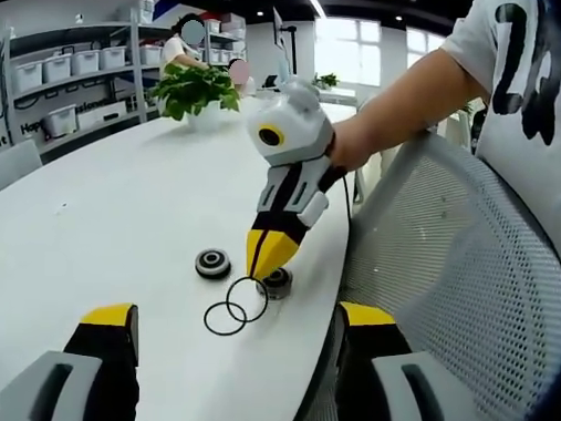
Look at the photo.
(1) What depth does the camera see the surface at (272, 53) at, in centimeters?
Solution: 430.2 cm
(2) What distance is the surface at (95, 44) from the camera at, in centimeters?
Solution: 153.8 cm
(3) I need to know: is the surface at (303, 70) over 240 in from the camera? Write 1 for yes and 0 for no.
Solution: 0
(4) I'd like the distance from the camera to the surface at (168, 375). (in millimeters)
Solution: 160 mm
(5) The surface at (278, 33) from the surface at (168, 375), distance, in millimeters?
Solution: 2177 mm
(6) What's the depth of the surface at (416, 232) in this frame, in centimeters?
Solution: 24.7 cm
